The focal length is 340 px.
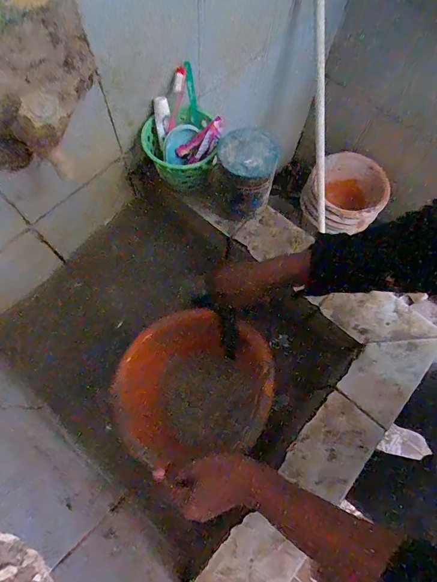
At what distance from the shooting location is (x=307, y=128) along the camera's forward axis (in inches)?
35.51

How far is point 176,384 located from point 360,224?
80.9 cm

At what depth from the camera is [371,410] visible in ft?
1.736

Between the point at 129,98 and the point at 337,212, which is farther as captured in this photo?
the point at 337,212

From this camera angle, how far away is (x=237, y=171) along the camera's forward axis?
526mm

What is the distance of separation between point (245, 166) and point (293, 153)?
0.513m

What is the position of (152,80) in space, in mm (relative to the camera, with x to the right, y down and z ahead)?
(-106, -339, 546)

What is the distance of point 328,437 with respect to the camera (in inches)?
20.53

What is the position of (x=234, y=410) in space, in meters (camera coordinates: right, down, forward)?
(0.026, 0.192, 0.544)

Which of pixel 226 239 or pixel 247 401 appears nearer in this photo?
pixel 247 401

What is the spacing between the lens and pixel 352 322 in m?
0.580

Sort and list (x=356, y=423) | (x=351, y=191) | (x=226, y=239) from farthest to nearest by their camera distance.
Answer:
(x=351, y=191)
(x=226, y=239)
(x=356, y=423)

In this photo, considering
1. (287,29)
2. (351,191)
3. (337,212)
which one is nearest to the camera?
(287,29)

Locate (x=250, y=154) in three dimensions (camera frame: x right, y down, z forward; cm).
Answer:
(4.9, -21.4, 53.1)

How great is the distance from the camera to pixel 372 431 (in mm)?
517

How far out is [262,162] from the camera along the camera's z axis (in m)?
0.533

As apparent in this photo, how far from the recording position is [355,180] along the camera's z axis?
116.1 centimetres

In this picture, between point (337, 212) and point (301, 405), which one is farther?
point (337, 212)

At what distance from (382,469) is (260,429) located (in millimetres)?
182

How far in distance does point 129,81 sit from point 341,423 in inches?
24.60

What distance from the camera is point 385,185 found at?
3.734ft

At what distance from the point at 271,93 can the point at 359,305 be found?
604mm

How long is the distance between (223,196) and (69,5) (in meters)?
0.334
